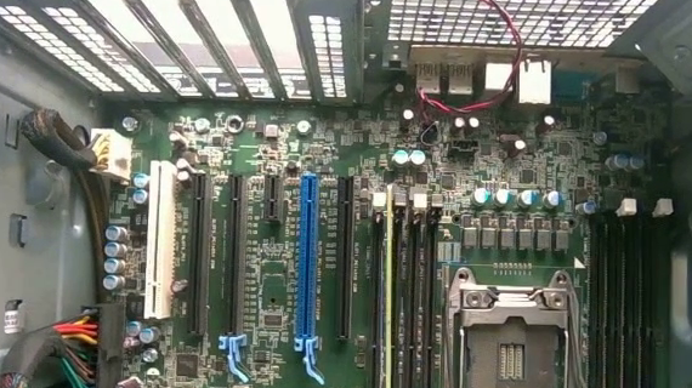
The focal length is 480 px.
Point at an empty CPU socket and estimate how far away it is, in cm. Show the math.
Pixel: (511, 355)
Endpoints: (447, 359), (573, 357)
Span in the image = √((573 - 447)² + (359 - 357)²) = 126 px
True span ≈ 7.1 cm
Distance from the camera = focal length · true span / span in the image = 480 · 7.1 / 126 = 27.0 cm
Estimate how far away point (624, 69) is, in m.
0.254
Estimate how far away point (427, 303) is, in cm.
26.9
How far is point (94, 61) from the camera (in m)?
0.227
